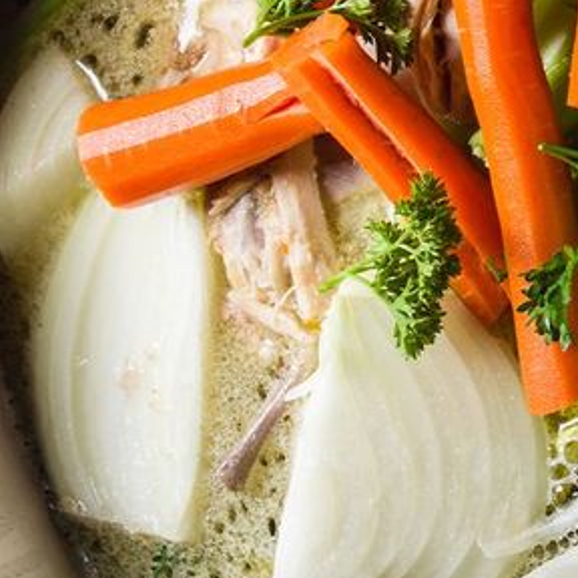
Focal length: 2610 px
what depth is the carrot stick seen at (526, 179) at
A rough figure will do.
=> 53 centimetres
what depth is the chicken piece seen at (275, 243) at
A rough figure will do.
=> 56 centimetres
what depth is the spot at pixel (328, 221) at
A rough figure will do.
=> 57 centimetres
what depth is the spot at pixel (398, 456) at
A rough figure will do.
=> 55 centimetres
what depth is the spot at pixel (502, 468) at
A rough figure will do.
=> 54 centimetres
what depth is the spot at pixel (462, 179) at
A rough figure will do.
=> 54 centimetres
